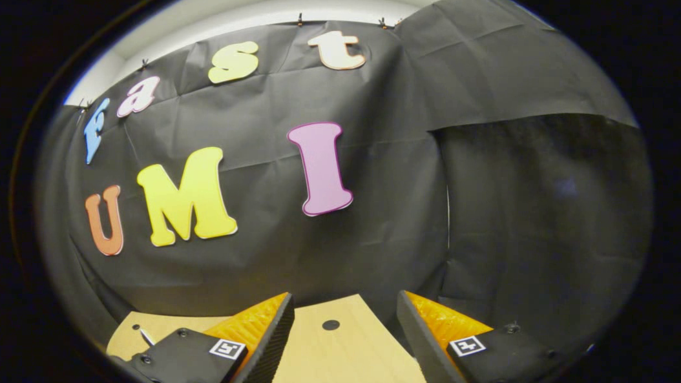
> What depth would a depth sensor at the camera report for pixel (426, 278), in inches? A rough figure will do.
32 in
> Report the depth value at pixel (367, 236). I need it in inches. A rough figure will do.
31 in
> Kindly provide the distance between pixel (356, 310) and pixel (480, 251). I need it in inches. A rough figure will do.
21 in
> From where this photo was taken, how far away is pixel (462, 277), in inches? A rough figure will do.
28 in
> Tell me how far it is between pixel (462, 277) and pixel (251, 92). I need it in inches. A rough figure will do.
52 in
